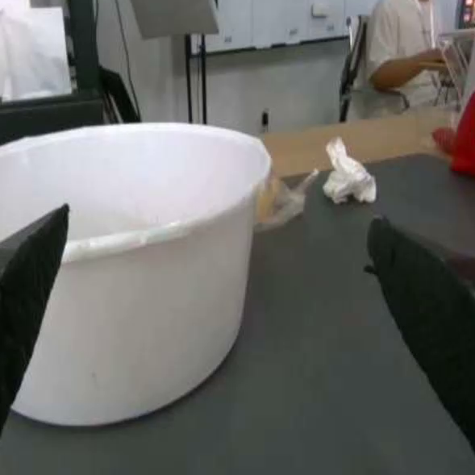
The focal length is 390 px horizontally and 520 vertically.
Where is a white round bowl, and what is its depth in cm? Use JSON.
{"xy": [123, 261], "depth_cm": 17.6}
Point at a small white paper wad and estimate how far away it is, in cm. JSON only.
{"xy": [350, 174], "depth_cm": 43.4}
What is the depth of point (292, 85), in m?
3.250
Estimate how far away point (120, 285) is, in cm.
18.2
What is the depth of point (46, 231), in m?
0.111
